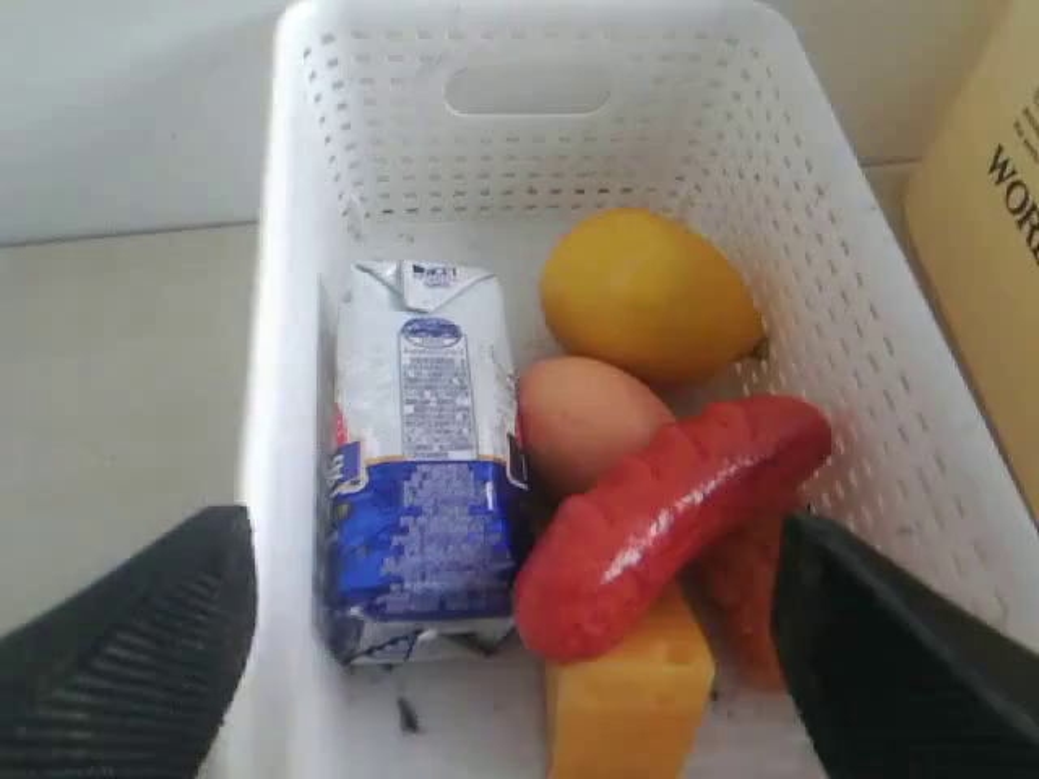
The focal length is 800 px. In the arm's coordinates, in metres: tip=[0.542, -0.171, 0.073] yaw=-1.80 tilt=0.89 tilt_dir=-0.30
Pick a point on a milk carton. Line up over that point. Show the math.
Milk carton: at (422, 453)
Spot straight below the gripper: (487, 675)
Gap right in the image ≈ -0.019 m
Gap up in the image ≈ 0.043 m
Image right, in the arm's axes = (cos(yaw), sin(yaw)) = (cos(-1.80), sin(-1.80)) = (-0.227, -0.974)
Image up, in the arm's axes = (-sin(yaw), cos(yaw)) = (0.974, -0.227)
Move = gap right * image right + gap up * image up = -0.019 * (-0.227, -0.974) + 0.043 * (0.974, -0.227) = (0.046, 0.009) m
New position = tip + move = (0.542, -0.171) + (0.046, 0.009) = (0.588, -0.162) m
Length of the move = sqrt(0.046^2 + 0.009^2) = 0.047 m
Lined up before moving (within 0.02 m)? 0.047 >= 0.02, so no
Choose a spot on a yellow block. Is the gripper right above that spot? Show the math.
Yellow block: at (629, 700)
Spot straight below the gripper: (487, 675)
Gap right in the image ≈ 0.027 m
Gap up in the image ≈ -0.010 m
Image right, in the arm's axes = (cos(yaw), sin(yaw)) = (cos(-1.80), sin(-1.80)) = (-0.227, -0.974)
Image up, in the arm's axes = (-sin(yaw), cos(yaw)) = (0.974, -0.227)
Move = gap right * image right + gap up * image up = 0.027 * (-0.227, -0.974) + (-0.010) * (0.974, -0.227) = (-0.016, -0.024) m
New position = tip + move = (0.542, -0.171) + (-0.016, -0.024) = (0.526, -0.195) m
Length of the move = sqrt((-0.016)^2 + (-0.024)^2) = 0.029 m
Lined up (within 0.02 m)? 0.029 >= 0.02, so no
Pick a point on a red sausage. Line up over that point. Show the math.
Red sausage: at (672, 521)
Spot straight below the gripper: (487, 675)
Gap right in the image ≈ 0.037 m
Gap up in the image ≈ 0.024 m
Image right, in the arm's axes = (cos(yaw), sin(yaw)) = (cos(-1.80), sin(-1.80)) = (-0.227, -0.974)
Image up, in the arm's axes = (-sin(yaw), cos(yaw)) = (0.974, -0.227)
Move = gap right * image right + gap up * image up = 0.037 * (-0.227, -0.974) + 0.024 * (0.974, -0.227) = (0.015, -0.041) m
New position = tip + move = (0.542, -0.171) + (0.015, -0.041) = (0.557, -0.212) m
Length of the move = sqrt(0.015^2 + (-0.041)^2) = 0.044 m
Lined up before moving (within 0.02 m)? 0.044 >= 0.02, so no
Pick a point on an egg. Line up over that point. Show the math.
Egg: at (585, 419)
Spot straight below the gripper: (487, 675)
Gap right in the image ≈ 0.023 m
Gap up in the image ≈ 0.060 m
Image right, in the arm's axes = (cos(yaw), sin(yaw)) = (cos(-1.80), sin(-1.80)) = (-0.227, -0.974)
Image up, in the arm's axes = (-sin(yaw), cos(yaw)) = (0.974, -0.227)
Move = gap right * image right + gap up * image up = 0.023 * (-0.227, -0.974) + 0.060 * (0.974, -0.227) = (0.053, -0.036) m
New position = tip + move = (0.542, -0.171) + (0.053, -0.036) = (0.595, -0.207) m
Length of the move = sqrt(0.053^2 + (-0.036)^2) = 0.064 m
Lined up before moving (within 0.02 m)? 0.064 >= 0.02, so no
